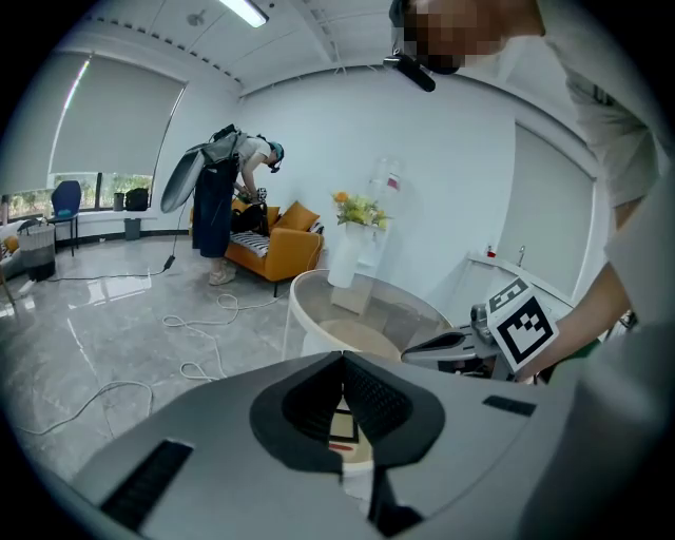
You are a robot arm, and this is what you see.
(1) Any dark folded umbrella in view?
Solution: no
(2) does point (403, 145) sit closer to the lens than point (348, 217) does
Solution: no
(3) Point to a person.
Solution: (227, 201)
